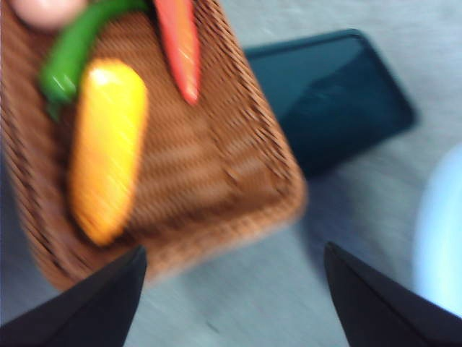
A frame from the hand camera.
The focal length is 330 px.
**Which direction, left or right, should a viewer glance to move from the corn over to the carrot in this picture?**
right

**To slide the green pepper at <72, 54> toward the carrot, which way do I push it, left or right, from the camera's view?**
right

**Using the usual image convention with the origin at the top-left corner, which has a smaller row index: the carrot or the corn?**
the carrot

**If the photo were rotated 180 degrees, which side would the corn end up on, left or right?**
right

